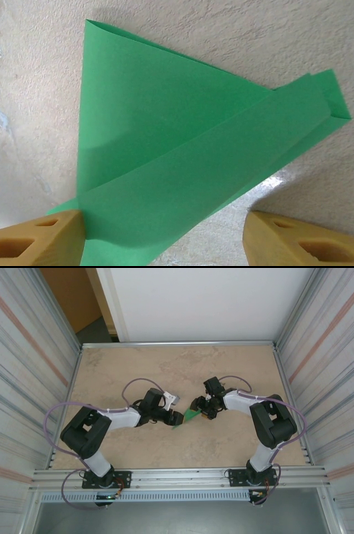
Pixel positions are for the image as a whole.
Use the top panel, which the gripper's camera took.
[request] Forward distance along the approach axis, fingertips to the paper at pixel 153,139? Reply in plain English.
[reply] Along where the gripper points, the separation between its tips and the paper at pixel 153,139 is 0.5 inches.
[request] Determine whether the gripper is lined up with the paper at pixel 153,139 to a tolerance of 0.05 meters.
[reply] Yes
